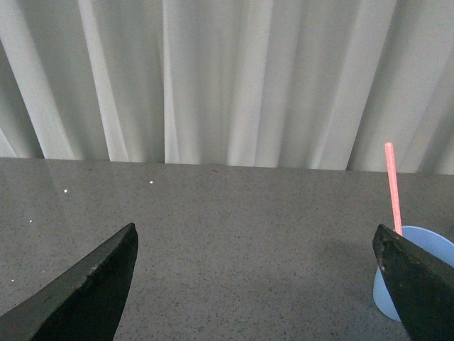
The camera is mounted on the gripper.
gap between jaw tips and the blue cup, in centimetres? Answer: Close to 34.7 cm.
